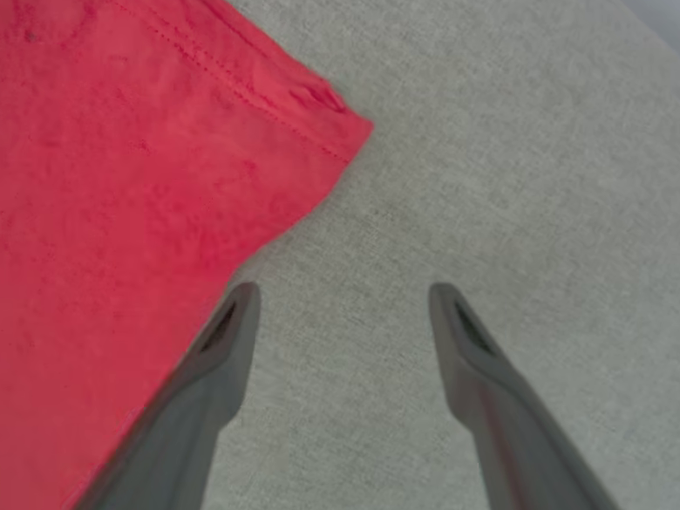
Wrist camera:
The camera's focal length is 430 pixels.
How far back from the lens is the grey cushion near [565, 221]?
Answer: 19.3 cm
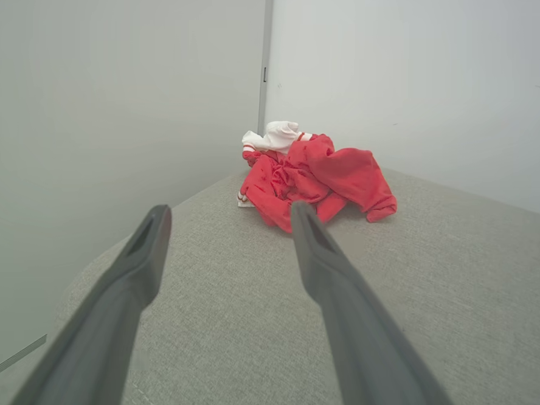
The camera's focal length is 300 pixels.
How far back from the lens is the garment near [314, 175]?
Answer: 34.5 cm
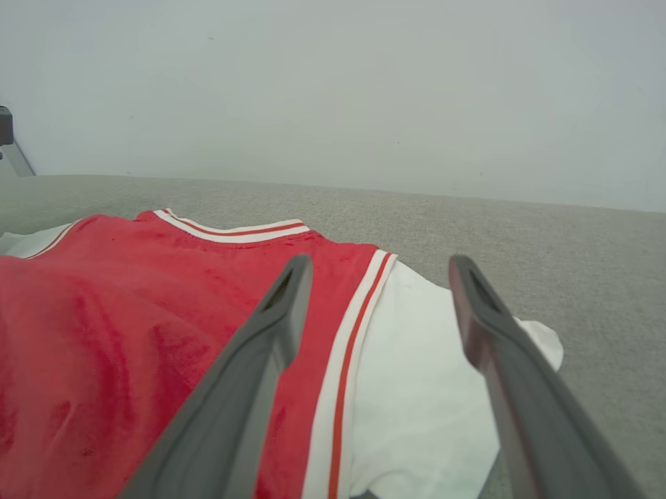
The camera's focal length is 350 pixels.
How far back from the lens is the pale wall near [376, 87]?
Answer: 49.4 cm
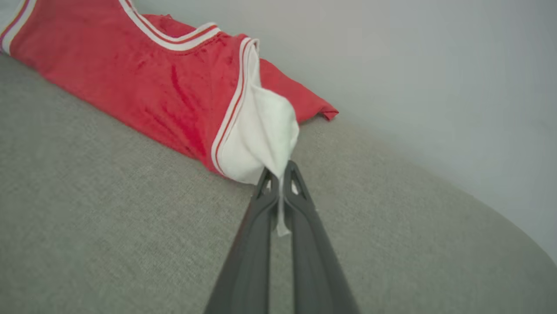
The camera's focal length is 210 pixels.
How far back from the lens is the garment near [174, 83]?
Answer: 24.2 cm
